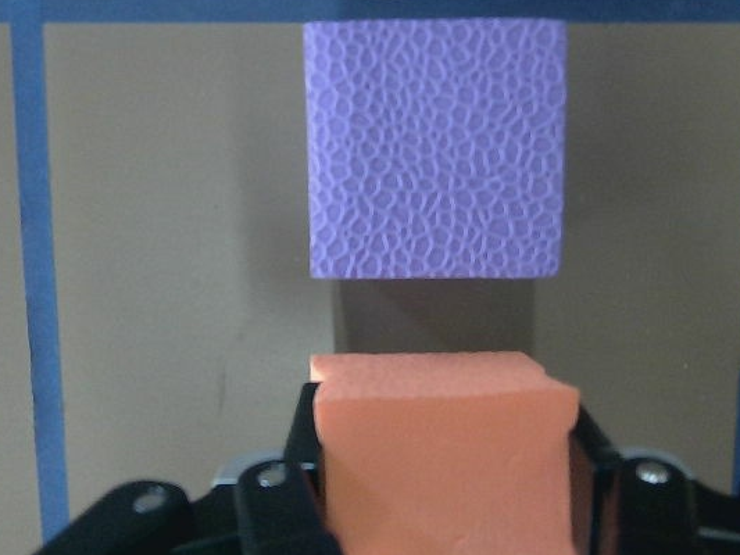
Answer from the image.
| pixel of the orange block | <443, 468> |
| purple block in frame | yes |
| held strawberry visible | no |
